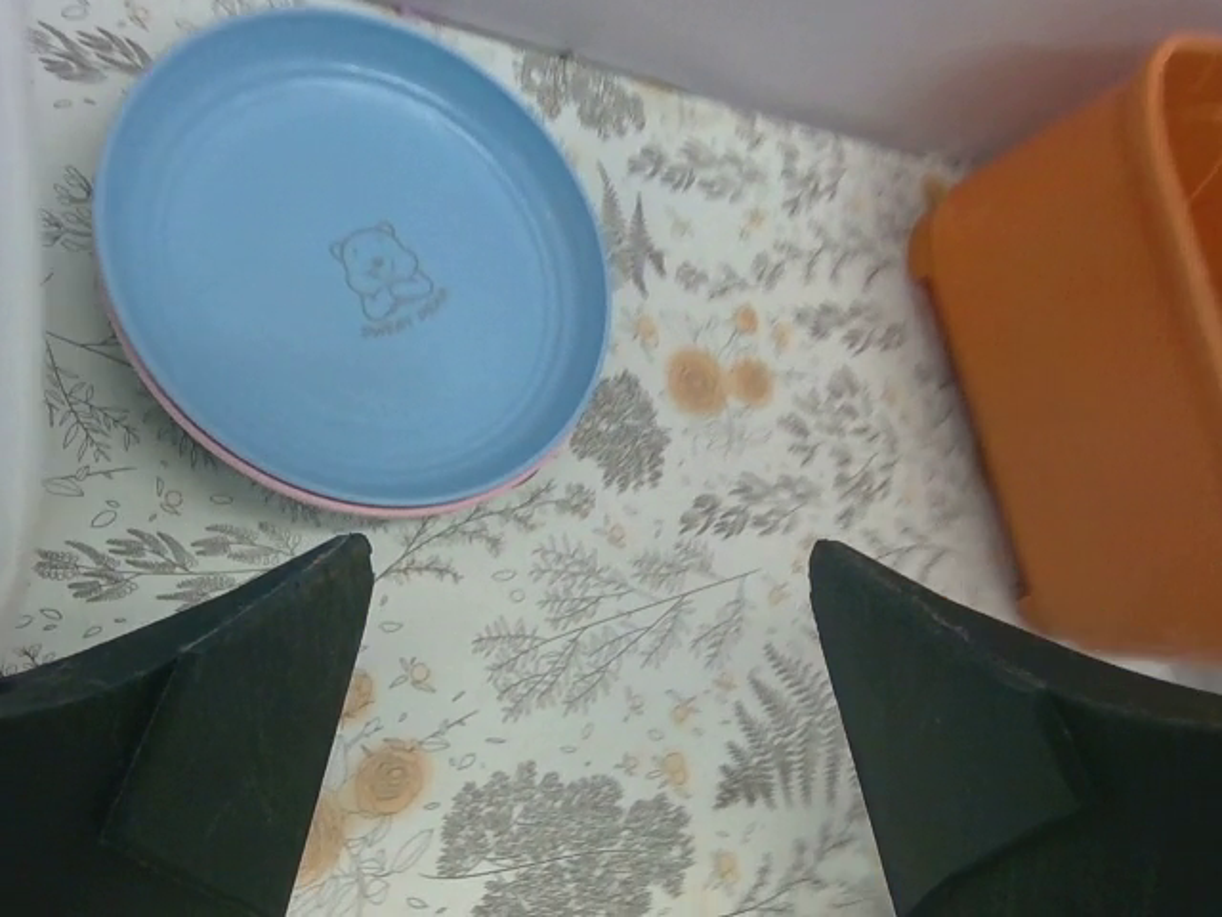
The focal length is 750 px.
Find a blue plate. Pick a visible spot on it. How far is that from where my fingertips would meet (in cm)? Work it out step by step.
Where the fingertips would meet: at (589, 556), depth ~ 14.9 cm
Blue plate: at (350, 253), depth ~ 30.3 cm
Forward = object depth - fingertip depth = 30.3 - 14.9 = 15.4 cm
Right of the fingertips ~ -9.9 cm
Down from the fingertips ~ -10.4 cm
Distance = sqrt(forward**2 + right**2 + down**2) = sqrt(15.4**2 + (-9.9)**2 + (-10.4)**2) = 21.1 cm
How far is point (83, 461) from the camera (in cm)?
27.2
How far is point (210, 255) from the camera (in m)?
0.272
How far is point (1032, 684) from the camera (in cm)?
7.8
